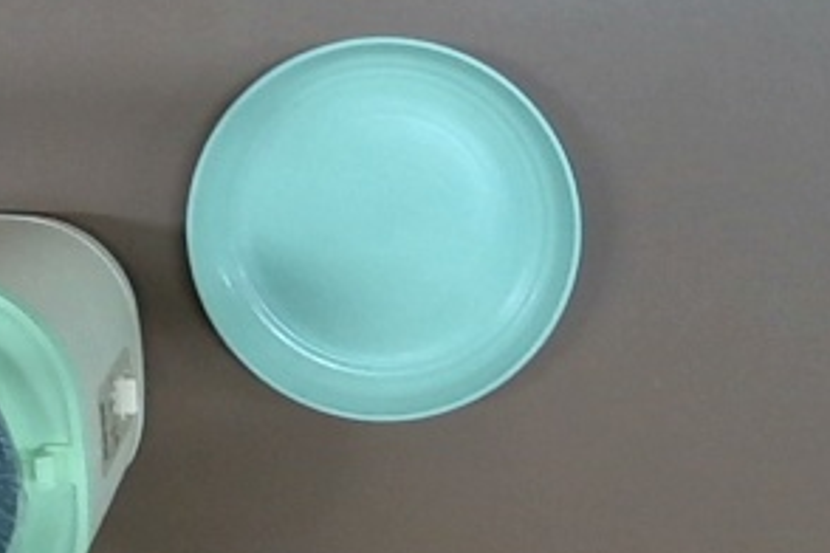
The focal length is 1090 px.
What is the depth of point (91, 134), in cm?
56.7
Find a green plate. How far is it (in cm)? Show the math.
Position in the image: (382, 213)
Opposite edges: (246, 92), (519, 365)
Apparent size = √((519 - 246)² + (365 - 92)²) = 386 px
Physical size ≈ 19.9 cm
Distance from the camera = focal length × physical size / apparent size = 1090 × 19.9 / 386 = 56.2 cm
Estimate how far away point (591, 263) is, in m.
0.576
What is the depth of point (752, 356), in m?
0.586
